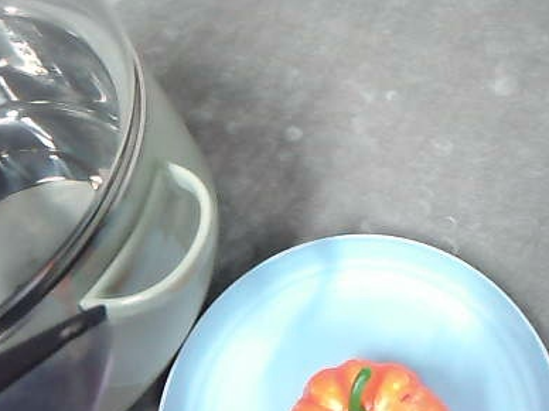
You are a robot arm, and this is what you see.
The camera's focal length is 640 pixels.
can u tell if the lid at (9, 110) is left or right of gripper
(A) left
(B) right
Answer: (A)
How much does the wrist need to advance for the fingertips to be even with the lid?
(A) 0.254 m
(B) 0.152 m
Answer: (A)
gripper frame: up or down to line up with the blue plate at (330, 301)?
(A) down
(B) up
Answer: (A)
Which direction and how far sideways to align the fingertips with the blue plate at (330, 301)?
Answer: Left 0.003 m.
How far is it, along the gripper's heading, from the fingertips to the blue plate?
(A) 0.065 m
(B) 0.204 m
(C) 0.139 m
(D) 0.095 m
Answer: (B)
